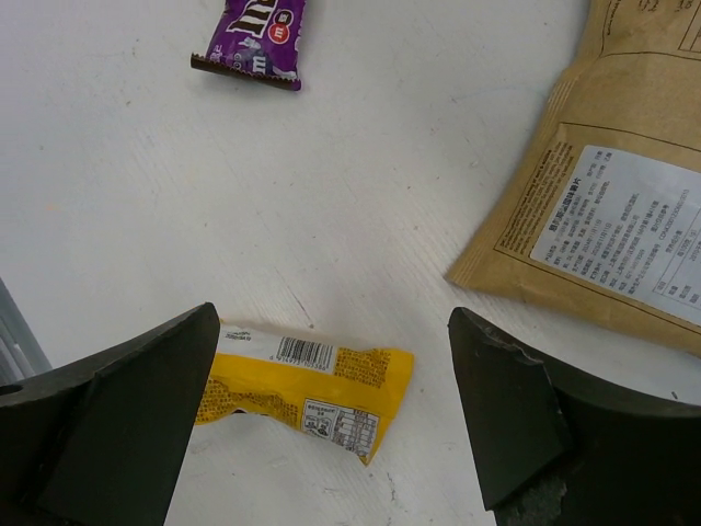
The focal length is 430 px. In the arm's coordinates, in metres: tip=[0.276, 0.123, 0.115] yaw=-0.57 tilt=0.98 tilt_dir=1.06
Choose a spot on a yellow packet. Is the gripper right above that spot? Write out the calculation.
Yellow packet: at (301, 384)
Where the gripper would land: (356, 313)
Error right in the picture ≈ -0.026 m
Error up in the picture ≈ -0.036 m
Picture right, in the arm's axes = (cos(yaw), sin(yaw)) = (cos(-0.57), sin(-0.57)) = (0.842, -0.540)
Picture up, in the arm's axes = (-sin(yaw), cos(yaw)) = (0.540, 0.842)
Move = error right · picture right + error up · picture up = -0.026 · (0.842, -0.540) + (-0.036) · (0.540, 0.842) = (-0.041, -0.016) m
New position = tip + move = (0.276, 0.123) + (-0.041, -0.016) = (0.235, 0.107) m
Distance to move = √((-0.041)² + (-0.016)²) = 0.044 m
Lined up (within 0.02 m)? 0.044 ≥ 0.02, so no
